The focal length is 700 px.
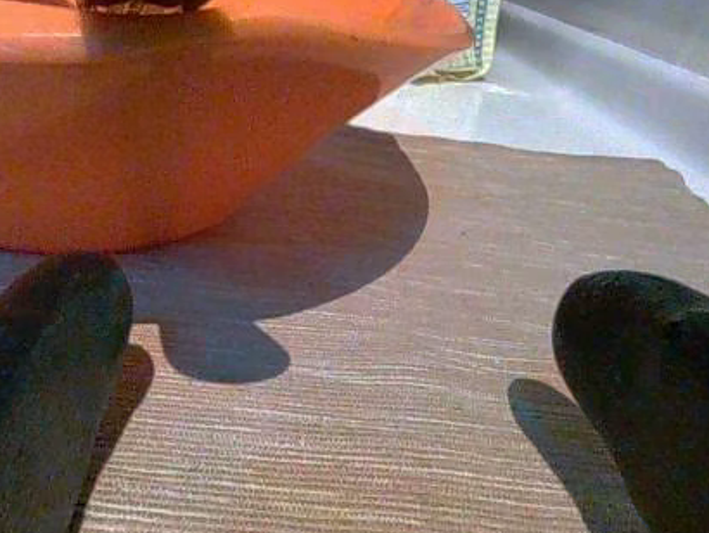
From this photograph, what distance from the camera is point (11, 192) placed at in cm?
11.9

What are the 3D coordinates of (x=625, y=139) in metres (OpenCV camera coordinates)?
(0.122, -0.058, 0.328)

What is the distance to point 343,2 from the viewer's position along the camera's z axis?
227 millimetres

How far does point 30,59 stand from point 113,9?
0.012m

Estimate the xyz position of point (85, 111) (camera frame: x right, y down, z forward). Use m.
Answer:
(-0.039, -0.022, 0.097)

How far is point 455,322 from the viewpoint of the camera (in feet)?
0.505

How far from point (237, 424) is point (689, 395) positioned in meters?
0.066

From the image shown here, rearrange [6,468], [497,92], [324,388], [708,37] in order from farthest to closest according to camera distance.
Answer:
[497,92] > [708,37] > [324,388] > [6,468]

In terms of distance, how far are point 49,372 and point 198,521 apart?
35 millimetres

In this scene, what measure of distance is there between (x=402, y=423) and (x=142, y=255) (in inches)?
2.86

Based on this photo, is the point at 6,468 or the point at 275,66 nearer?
the point at 6,468

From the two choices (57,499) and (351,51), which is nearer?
(57,499)

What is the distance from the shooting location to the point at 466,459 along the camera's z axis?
115 mm

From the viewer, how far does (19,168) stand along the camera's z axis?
0.365ft

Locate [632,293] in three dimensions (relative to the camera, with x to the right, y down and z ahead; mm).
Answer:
(36, 3, 94)

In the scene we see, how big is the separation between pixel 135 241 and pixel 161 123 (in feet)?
0.175

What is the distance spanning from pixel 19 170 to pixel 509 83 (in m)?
0.362

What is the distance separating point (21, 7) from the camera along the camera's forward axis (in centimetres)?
8.5

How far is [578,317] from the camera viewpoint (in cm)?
10.4

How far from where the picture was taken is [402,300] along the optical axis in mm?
160

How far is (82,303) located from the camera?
85 mm

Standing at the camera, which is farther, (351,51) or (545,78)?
(545,78)

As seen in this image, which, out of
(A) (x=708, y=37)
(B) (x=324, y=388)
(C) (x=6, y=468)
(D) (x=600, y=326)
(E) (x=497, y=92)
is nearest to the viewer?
(C) (x=6, y=468)
